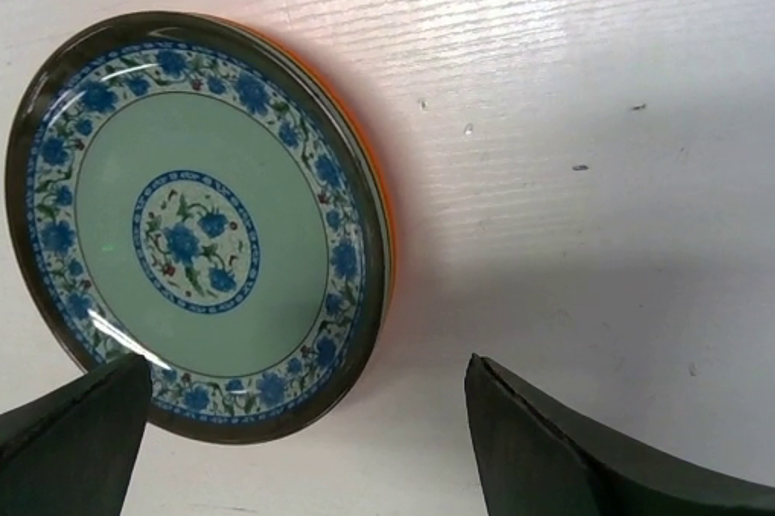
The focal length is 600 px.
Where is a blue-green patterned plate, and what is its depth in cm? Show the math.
Position in the image: (198, 218)
Edge pixels: (42, 66), (355, 380)
Apparent size = √((355 - 42)² + (380 - 66)²) = 443 px
Real size ≈ 14.9 cm
Depth = focal length × real size / apparent size = 600 × 14.9 / 443 = 20.2 cm
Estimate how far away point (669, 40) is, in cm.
15.7
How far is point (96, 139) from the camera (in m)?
0.213
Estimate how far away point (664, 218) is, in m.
0.172
